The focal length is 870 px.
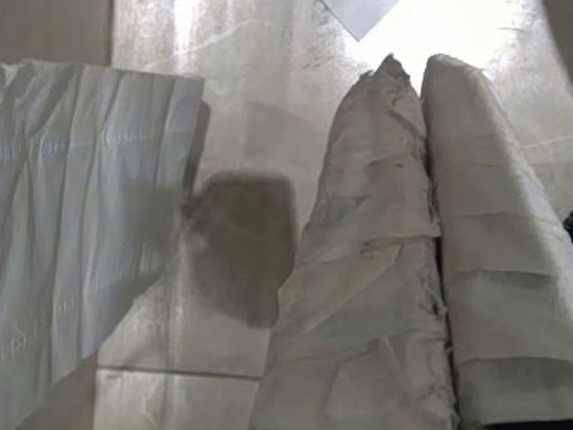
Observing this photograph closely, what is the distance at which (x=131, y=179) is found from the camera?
0.351 meters

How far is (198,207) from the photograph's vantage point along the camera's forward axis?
660 millimetres

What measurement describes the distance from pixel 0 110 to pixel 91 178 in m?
0.086

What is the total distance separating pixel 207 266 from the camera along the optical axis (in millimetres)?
668

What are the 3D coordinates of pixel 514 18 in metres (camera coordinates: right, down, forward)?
(0.170, -0.147, 0.620)

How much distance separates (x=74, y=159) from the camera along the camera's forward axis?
11.13 inches

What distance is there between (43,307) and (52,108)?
6.3 cm

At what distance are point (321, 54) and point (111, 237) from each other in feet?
1.140

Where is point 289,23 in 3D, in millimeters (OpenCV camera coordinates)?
(1, -145, 639)

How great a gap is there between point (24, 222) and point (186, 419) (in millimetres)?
458

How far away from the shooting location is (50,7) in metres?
0.535

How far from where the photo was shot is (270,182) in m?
0.657

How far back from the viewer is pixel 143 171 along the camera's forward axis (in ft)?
1.204

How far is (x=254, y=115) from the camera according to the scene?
65.1 cm

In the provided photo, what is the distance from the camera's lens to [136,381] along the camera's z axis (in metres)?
0.677

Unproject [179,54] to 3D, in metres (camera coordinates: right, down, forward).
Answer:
(-0.083, -0.123, 0.648)
